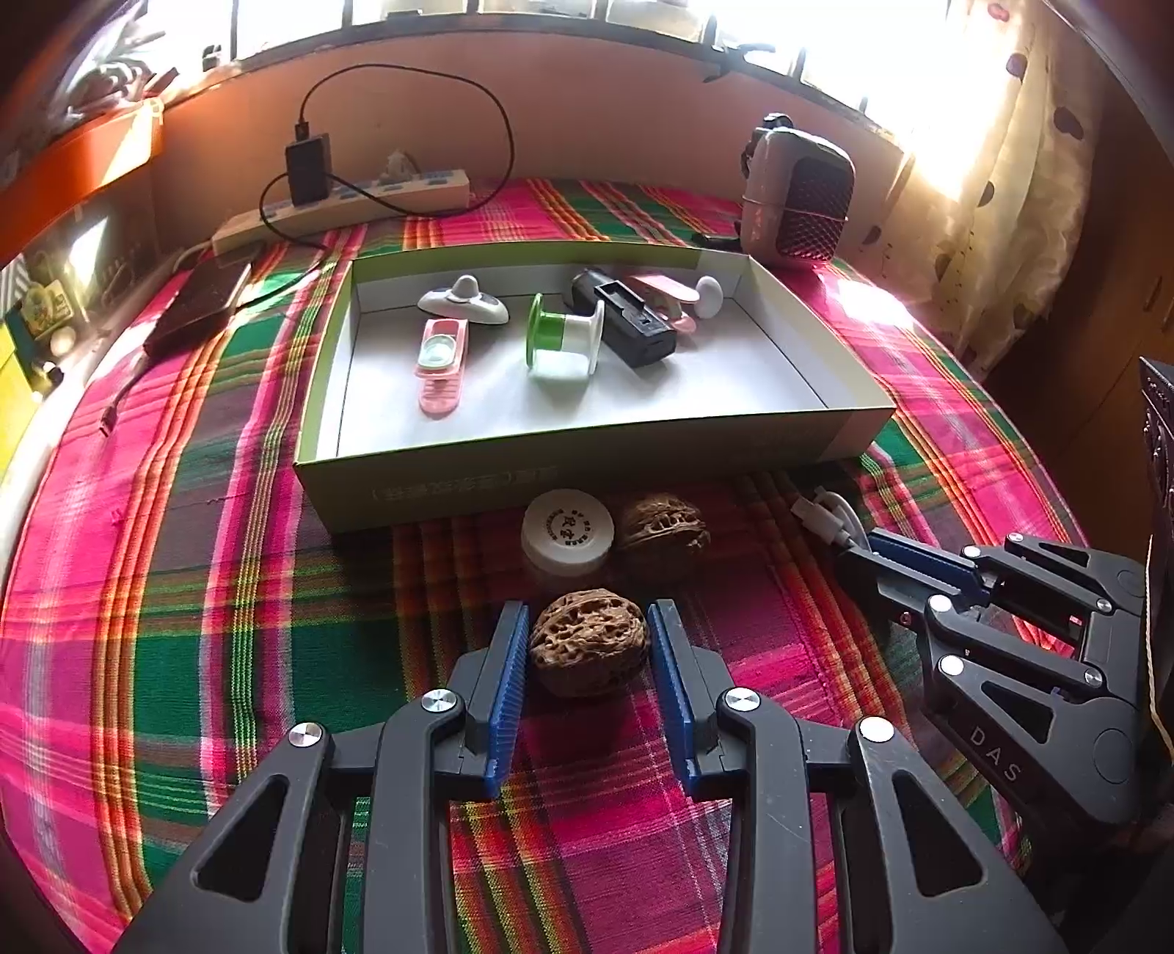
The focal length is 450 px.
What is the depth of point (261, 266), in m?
0.259
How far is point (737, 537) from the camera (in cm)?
15.9
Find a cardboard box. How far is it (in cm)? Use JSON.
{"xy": [764, 389], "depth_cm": 21.6}
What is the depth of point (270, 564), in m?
0.126
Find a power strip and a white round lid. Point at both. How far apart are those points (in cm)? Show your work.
Power strip: pixel (434, 190), depth: about 31.6 cm
White round lid: pixel (569, 531), depth: about 12.8 cm
Offset across the image: about 31.1 cm
Depth offset = 31.6 - 12.8 = 18.8 cm
Straight-line distance = sqrt(offset across the image^2 + depth offset^2) = sqrt(31.1^2 + 18.8^2) = 36.3 cm
